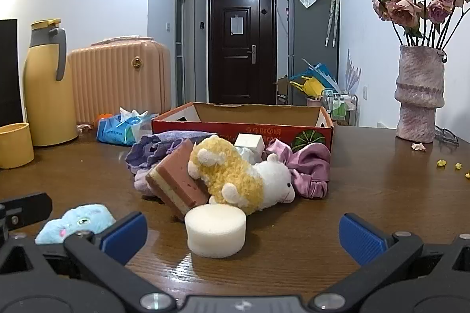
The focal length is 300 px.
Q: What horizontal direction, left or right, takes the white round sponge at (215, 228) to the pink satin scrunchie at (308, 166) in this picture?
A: right
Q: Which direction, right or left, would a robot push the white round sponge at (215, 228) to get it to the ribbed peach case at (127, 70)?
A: left
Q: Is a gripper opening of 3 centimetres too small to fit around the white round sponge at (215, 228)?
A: Yes
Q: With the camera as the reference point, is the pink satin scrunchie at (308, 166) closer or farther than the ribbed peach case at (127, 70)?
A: closer
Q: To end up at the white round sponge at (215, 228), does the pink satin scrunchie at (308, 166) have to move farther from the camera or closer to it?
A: closer
